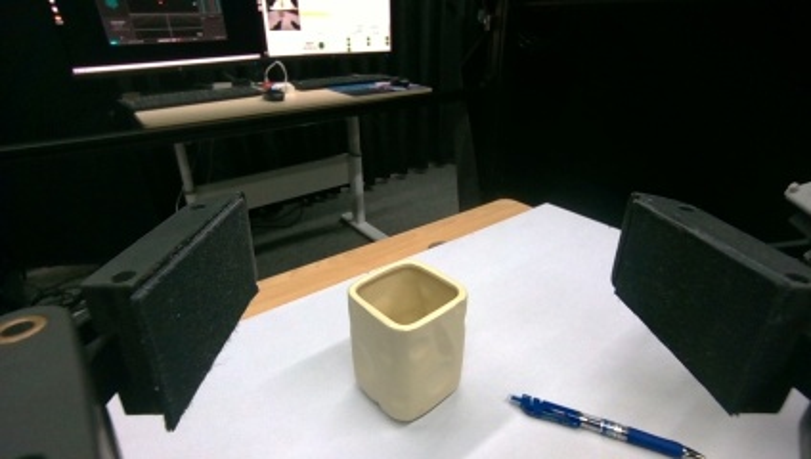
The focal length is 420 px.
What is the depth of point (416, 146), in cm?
282.4
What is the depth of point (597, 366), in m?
0.414
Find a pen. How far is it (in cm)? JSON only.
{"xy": [536, 406], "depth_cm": 36.1}
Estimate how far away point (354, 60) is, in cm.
222.1
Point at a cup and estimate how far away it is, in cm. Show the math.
Location: (406, 299)
Opposite edges: (407, 261), (407, 419)
Apparent size = 419 - 261 = 158 px
Actual size ≈ 13.6 cm
Depth = focal length * actual size / apparent size = 420 * 13.6 / 158 = 36.2 cm
